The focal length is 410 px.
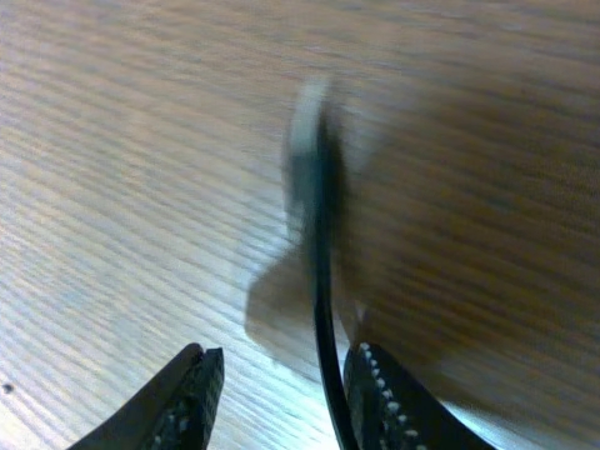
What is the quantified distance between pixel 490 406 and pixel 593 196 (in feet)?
0.15

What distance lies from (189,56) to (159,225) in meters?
0.04

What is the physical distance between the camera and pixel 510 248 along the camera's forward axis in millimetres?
79

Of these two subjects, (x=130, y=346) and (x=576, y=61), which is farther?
(x=130, y=346)

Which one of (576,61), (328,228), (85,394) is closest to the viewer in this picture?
(576,61)

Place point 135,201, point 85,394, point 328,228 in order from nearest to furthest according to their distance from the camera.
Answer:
point 328,228 < point 135,201 < point 85,394

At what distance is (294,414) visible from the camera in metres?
0.11

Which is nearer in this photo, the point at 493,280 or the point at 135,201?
the point at 493,280

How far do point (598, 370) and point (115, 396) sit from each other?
134 mm

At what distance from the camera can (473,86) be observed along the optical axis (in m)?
0.08

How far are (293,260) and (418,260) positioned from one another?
0.095 ft

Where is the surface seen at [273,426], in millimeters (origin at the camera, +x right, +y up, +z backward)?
(-7, -55, -110)

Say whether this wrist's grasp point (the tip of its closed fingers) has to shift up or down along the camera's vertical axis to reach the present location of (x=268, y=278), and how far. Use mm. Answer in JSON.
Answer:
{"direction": "up", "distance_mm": 21}

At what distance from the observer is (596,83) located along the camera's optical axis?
0.07 meters

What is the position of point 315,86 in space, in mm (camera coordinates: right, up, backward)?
(3, 30, -88)

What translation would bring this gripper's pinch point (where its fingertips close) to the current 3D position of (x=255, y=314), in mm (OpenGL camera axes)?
(-7, 11, -10)

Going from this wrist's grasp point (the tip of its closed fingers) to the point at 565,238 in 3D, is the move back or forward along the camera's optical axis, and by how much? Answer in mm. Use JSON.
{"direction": "back", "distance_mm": 19}

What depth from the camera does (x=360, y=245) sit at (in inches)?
3.57

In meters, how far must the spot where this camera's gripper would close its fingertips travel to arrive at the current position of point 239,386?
0.02

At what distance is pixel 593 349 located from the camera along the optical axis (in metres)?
0.08

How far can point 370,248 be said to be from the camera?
0.09m

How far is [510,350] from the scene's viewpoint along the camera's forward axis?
83 mm

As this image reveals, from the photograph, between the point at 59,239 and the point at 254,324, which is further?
the point at 59,239

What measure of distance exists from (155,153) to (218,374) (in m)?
0.06

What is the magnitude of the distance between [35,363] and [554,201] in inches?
6.76

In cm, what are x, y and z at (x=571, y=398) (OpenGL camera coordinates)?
(5.3, -3.4, -8.1)

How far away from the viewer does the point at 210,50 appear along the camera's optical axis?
95mm
